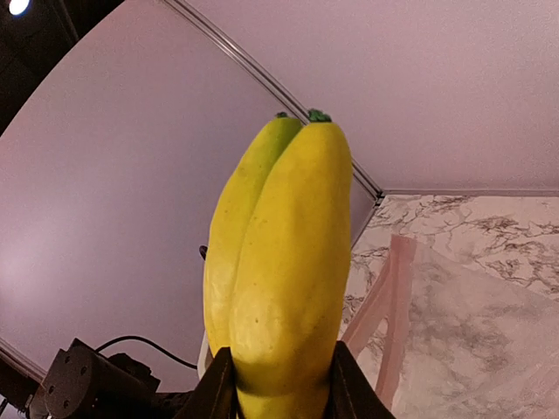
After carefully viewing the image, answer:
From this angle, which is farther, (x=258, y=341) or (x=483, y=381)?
(x=483, y=381)

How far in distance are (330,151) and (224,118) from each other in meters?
0.730

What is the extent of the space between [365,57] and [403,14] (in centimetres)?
14.2

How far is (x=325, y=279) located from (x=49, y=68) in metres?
3.614

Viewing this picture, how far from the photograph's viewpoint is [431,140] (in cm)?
58.6

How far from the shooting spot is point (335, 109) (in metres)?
0.735

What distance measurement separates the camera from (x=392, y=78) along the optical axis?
1.717ft

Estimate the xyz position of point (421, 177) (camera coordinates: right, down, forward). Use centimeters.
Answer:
(38.8, -7.6, 71.7)

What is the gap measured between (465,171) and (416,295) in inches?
11.63

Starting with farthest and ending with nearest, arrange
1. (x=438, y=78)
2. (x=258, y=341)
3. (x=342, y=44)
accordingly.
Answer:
(x=342, y=44) > (x=438, y=78) > (x=258, y=341)

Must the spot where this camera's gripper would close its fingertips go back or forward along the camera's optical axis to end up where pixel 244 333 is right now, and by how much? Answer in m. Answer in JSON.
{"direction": "back", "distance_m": 0.021}

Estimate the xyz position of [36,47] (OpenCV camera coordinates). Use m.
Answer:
(-2.567, -1.733, 2.249)

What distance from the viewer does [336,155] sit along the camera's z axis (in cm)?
8.1

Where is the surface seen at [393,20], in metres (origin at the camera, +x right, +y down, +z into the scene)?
(0.201, -0.309, 0.406)

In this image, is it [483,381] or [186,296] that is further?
[186,296]

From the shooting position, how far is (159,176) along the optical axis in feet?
2.312

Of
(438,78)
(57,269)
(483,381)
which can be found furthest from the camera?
(57,269)

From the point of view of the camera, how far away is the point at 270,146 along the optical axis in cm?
10.2

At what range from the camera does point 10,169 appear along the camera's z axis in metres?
0.552

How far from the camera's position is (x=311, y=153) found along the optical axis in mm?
80

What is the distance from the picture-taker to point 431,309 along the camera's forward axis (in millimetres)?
489

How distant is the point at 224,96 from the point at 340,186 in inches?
29.78

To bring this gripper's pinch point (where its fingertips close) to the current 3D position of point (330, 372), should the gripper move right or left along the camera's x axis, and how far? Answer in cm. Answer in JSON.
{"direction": "right", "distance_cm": 1.7}

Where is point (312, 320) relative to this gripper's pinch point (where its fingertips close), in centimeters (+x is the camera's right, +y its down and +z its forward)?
(0.9, -2.4, -2.3)

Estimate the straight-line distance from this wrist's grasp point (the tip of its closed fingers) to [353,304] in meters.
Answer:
0.627

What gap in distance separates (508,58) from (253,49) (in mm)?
611

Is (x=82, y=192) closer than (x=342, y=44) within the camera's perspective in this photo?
No
